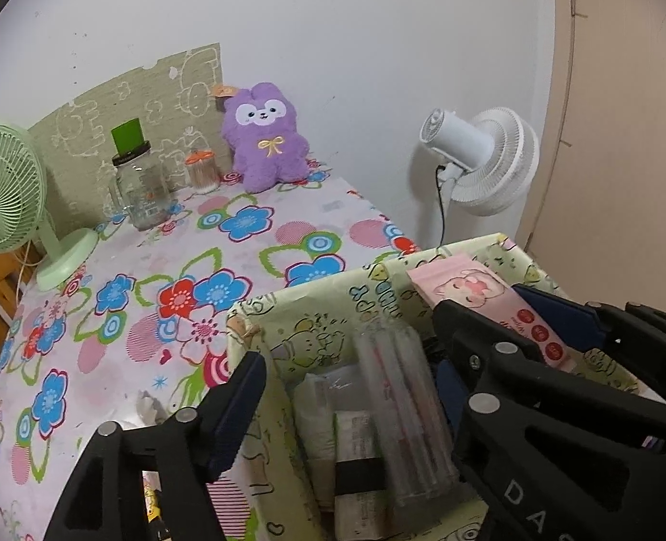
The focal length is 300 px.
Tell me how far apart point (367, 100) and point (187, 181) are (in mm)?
438

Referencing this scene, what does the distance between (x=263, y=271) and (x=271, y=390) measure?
189mm

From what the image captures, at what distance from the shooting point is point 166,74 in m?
0.40

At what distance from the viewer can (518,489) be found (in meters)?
0.03

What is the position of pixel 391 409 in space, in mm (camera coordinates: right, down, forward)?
(28, 68, 131)

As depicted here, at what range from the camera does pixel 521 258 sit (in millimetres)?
172

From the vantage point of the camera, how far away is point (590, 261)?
75.8cm

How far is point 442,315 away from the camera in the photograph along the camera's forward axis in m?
0.11

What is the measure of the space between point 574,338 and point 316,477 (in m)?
0.15

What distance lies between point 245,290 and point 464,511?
28.0 centimetres

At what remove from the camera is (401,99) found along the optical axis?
0.62m

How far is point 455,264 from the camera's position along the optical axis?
148 millimetres

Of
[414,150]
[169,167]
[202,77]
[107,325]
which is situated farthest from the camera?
[414,150]

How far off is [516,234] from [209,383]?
131.8 centimetres

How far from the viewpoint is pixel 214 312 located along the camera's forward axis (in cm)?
28.7

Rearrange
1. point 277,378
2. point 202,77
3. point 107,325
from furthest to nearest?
point 202,77
point 107,325
point 277,378

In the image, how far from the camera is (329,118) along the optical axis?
597 millimetres

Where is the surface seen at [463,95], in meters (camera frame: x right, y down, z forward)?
(0.359, -0.499, 0.666)

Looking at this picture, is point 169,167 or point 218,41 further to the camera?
point 169,167

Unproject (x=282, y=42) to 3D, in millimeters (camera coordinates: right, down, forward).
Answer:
(-107, -453, 452)

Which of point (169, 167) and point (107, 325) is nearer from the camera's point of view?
point (107, 325)

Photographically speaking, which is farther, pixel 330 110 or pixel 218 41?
pixel 330 110

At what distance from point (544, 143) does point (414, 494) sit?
119.3cm
